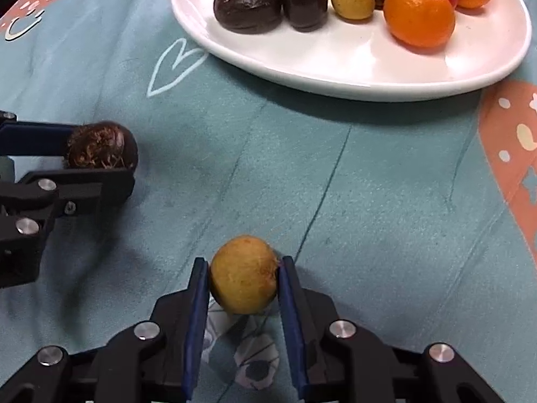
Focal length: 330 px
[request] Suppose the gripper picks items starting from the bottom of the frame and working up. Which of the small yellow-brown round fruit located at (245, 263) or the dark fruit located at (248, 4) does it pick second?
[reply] the dark fruit
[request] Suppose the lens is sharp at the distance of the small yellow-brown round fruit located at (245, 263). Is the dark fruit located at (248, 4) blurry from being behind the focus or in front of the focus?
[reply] behind the focus
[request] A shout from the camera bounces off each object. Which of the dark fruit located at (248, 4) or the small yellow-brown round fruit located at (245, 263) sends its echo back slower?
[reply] the dark fruit
